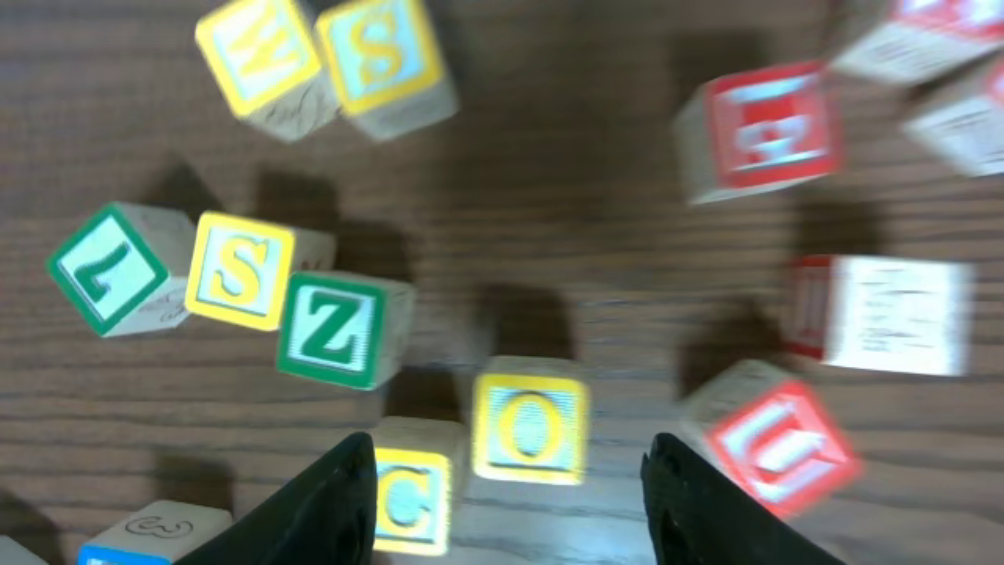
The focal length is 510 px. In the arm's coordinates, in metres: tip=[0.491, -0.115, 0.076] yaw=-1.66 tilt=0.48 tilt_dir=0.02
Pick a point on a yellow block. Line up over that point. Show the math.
Yellow block: at (531, 407)
Going straight down, the gripper lands at: (511, 408)
Error right in the picture ≈ 0.005 m
Error up in the picture ≈ 0.000 m
Picture right, in the arm's axes = (cos(yaw), sin(yaw)) = (cos(-1.66), sin(-1.66)) = (-0.089, -0.996)
Picture up, in the arm's axes = (-sin(yaw), cos(yaw)) = (0.996, -0.089)
Move = error right × picture right + error up × picture up = 0.005 × (-0.089, -0.996) + 0.000 × (0.996, -0.089) = (0.000, -0.005) m
Goal = tip + move = (0.491, -0.115) + (0.000, -0.005) = (0.491, -0.120) m
Distance to move = √(0.000² + (-0.005)²) = 0.005 m
Lined up before the move (within 0.02 m)? 0.005 < 0.02, so yes
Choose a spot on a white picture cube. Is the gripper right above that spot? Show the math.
White picture cube: at (876, 306)
Going straight down, the gripper lands at: (511, 408)
Error right in the picture ≈ 0.096 m
Error up in the picture ≈ 0.029 m
Picture right, in the arm's axes = (cos(yaw), sin(yaw)) = (cos(-1.66), sin(-1.66)) = (-0.089, -0.996)
Picture up, in the arm's axes = (-sin(yaw), cos(yaw)) = (0.996, -0.089)
Move = error right × picture right + error up × picture up = 0.096 × (-0.089, -0.996) + 0.029 × (0.996, -0.089) = (0.020, -0.098) m
Goal = tip + move = (0.491, -0.115) + (0.020, -0.098) = (0.511, -0.213) m
Distance to move = √(0.020² + (-0.098)²) = 0.100 m
Lined up (within 0.02 m)? 0.100 ≥ 0.02, so no
